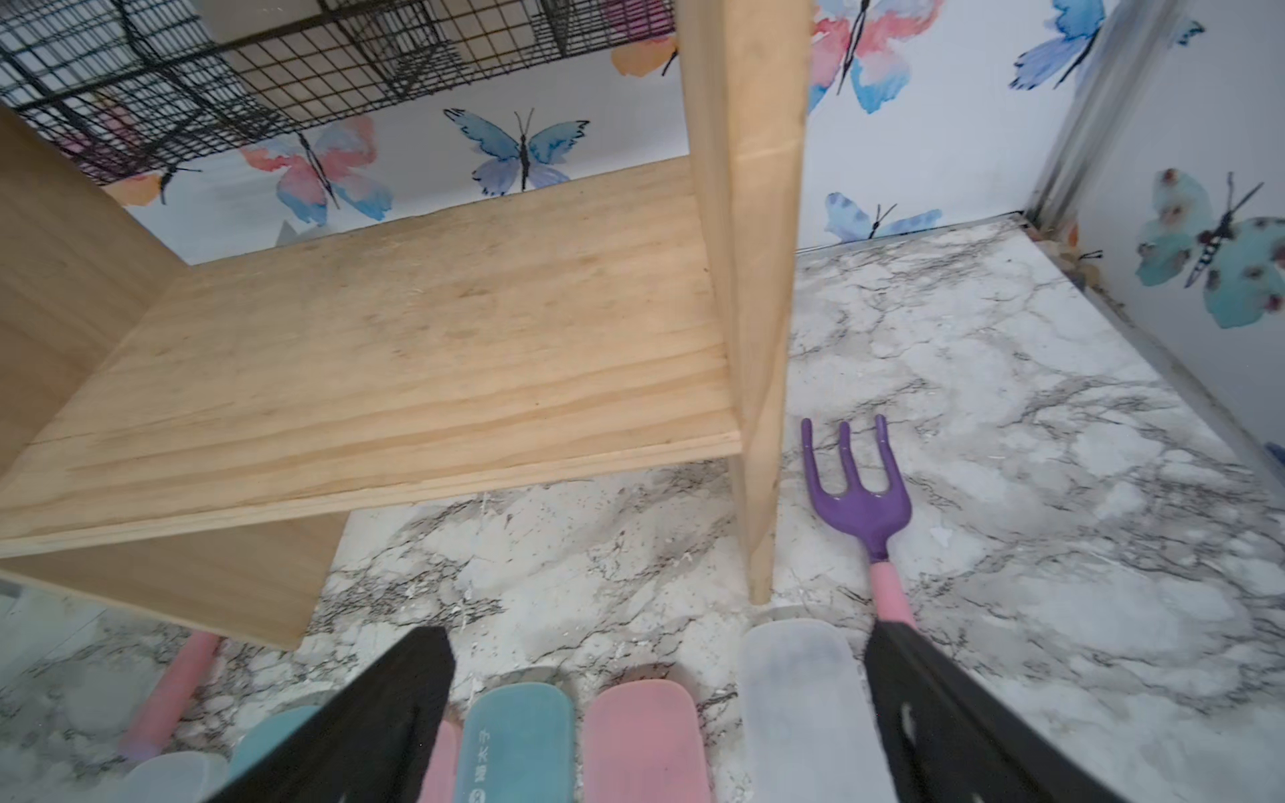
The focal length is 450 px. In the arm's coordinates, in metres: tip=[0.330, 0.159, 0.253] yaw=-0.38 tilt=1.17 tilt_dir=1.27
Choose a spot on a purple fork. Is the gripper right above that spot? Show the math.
Purple fork: at (859, 492)
Where the gripper would land: (727, 756)
Offset right in the image ≈ 0.120 m
Offset up in the image ≈ 0.156 m
Image right, in the arm's axes = (cos(yaw), sin(yaw)) = (cos(-0.38), sin(-0.38)) = (0.929, -0.371)
Image up, in the arm's axes = (-sin(yaw), cos(yaw)) = (0.371, 0.929)
Move = offset right × image right + offset up × image up = 0.120 × (0.929, -0.371) + 0.156 × (0.371, 0.929) = (0.169, 0.100) m
New position = tip + move = (0.330, 0.159) + (0.169, 0.100) = (0.499, 0.259) m
Length of the move = √(0.169² + 0.100²) = 0.196 m
Lined up (within 0.02 m)? 0.196 ≥ 0.02, so no
